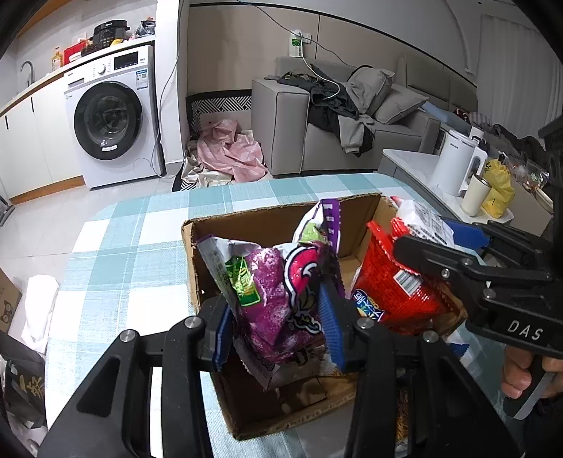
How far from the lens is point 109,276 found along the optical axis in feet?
0.924

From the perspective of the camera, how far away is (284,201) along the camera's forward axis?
47.3 cm

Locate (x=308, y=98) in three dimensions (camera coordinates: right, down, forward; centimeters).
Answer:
(15.9, -76.1, 115.0)

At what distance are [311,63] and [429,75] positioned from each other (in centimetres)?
175.2

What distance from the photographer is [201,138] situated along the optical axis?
1.978 metres

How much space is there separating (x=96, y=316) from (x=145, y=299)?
9.0 cm

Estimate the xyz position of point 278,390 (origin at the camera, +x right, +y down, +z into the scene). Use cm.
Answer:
(-0.3, 17.8, 20.2)

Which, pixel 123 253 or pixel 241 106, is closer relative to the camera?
pixel 123 253

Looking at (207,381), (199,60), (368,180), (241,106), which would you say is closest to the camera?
(207,381)

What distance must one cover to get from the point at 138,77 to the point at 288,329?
1.645 meters

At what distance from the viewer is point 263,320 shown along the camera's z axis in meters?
0.107

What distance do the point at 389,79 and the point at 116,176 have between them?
242.1cm

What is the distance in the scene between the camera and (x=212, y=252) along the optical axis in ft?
0.328

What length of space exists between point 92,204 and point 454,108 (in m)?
4.519

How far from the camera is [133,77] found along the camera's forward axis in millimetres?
975

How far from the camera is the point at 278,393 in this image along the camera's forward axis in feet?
0.653

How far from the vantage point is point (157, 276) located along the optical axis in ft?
0.986

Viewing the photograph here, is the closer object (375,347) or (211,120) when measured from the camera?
(375,347)

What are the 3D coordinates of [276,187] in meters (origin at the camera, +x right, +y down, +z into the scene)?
(-0.012, -0.096, 0.513)

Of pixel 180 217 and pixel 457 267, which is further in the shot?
pixel 180 217

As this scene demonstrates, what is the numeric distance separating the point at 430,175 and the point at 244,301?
1132 millimetres

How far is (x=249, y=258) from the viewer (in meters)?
0.111

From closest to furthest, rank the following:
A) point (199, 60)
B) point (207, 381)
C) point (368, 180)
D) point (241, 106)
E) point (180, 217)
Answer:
point (207, 381)
point (180, 217)
point (368, 180)
point (199, 60)
point (241, 106)
